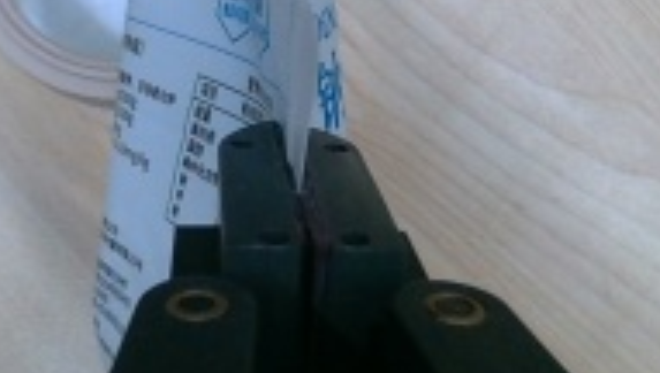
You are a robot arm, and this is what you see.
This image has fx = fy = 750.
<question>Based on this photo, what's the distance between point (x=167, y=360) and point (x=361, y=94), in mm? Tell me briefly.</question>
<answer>Somewhere around 210 millimetres.</answer>
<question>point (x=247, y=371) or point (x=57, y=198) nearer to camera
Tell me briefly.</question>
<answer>Point (x=247, y=371), I think.</answer>
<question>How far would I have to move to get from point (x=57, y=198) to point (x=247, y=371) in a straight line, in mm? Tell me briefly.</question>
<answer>Straight line: 209 millimetres.</answer>
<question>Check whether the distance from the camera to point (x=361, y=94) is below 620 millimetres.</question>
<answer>Yes</answer>
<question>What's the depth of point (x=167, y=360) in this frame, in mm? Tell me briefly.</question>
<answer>Looks like 65 millimetres.</answer>
